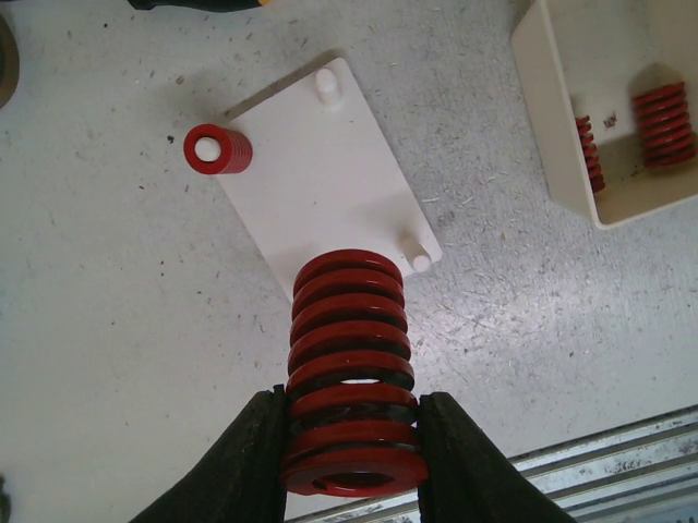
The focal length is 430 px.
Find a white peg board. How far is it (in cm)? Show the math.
Position in the image: (323, 187)
Endpoints: (249, 229), (393, 156)
Apparent size = sqrt((393 - 249)^2 + (229 - 156)^2) = 161 px
Actual size: about 11.7 cm
Distance from the camera = focal length * actual size / apparent size = 430 * 11.7 / 161 = 31.2 cm
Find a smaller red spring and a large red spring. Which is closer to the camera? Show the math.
Smaller red spring: pixel (662, 114), depth: about 28.1 cm
Large red spring: pixel (352, 411), depth: about 8.2 cm
Comparison: 8.2 < 28.1
Closer: large red spring
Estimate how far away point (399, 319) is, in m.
0.102
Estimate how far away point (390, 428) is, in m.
0.080
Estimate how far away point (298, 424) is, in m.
0.085
